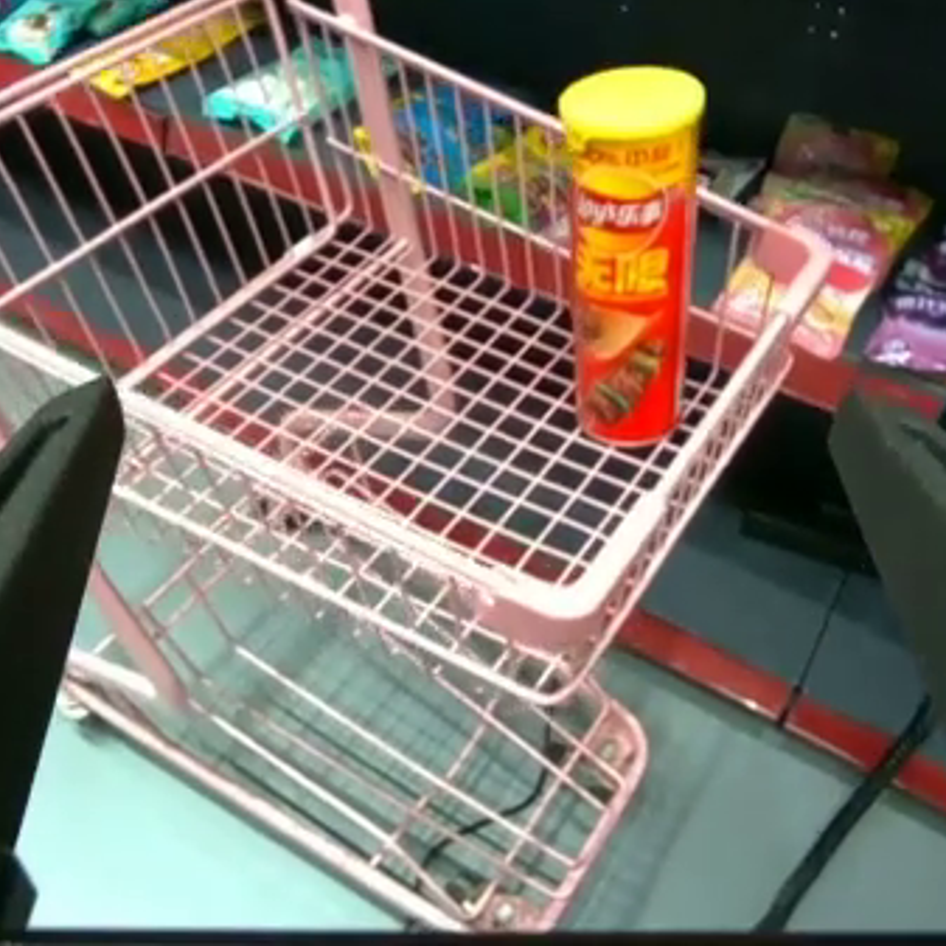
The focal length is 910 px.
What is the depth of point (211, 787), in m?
1.03
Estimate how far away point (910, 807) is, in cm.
100.1
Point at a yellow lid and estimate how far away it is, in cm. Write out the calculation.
Location: (635, 105)
Opposite edges: (559, 106), (702, 101)
Size in pixels = √((702 − 559)² + (106 − 101)²) = 143 px
True size ≈ 6.8 cm
Depth = focal length × true size / size in pixels = 910 × 6.8 / 143 = 43.3 cm
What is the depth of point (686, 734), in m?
1.08
